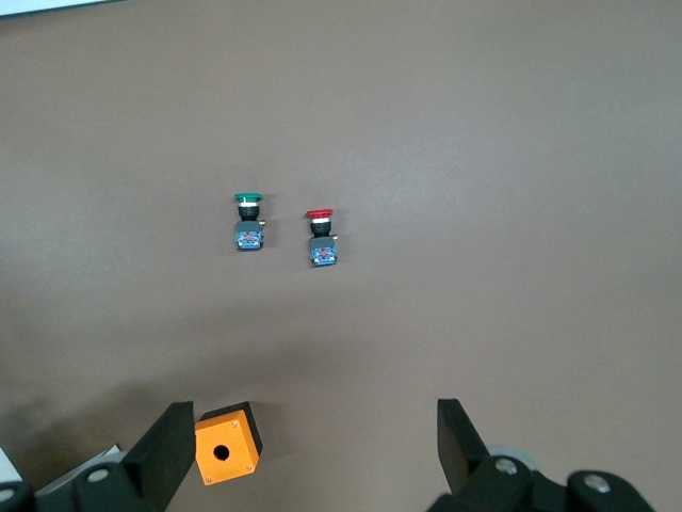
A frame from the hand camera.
The spot at x=47, y=258: more than 50 cm from the lens or not?
Answer:
Yes
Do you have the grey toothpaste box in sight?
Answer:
No
In this picture, how far from the camera is the red button? Answer in a sentence.
Answer:
Along the camera's viewing axis, the red button is 57.2 cm out.
Determine whether the spot at x=519, y=430 is located at a distance greater than 26 cm from the camera.
Answer:
Yes
